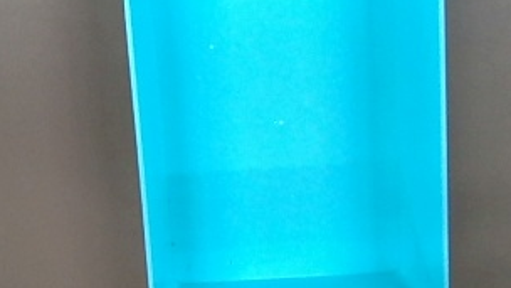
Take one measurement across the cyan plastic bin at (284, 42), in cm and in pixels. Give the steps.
Real span ≈ 24.9 cm
Opposite edges: (137, 141), (444, 119)
Span in pixels = sqrt((444 - 137)^2 + (141 - 119)^2) = 308 px
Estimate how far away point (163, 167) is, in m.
0.621
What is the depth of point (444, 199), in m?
0.521
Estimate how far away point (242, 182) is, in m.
0.629
